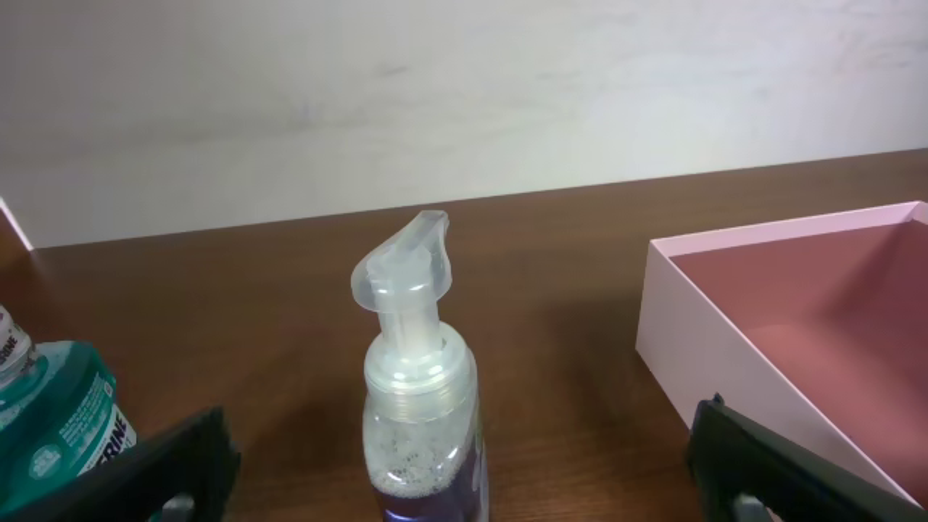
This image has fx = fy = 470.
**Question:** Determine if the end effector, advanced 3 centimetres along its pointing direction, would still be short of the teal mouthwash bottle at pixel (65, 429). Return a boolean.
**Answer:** True

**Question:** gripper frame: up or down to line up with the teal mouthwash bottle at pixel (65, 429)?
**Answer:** It's down in the gripper's frame.

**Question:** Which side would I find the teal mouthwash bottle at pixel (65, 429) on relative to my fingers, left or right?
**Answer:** My answer: left.

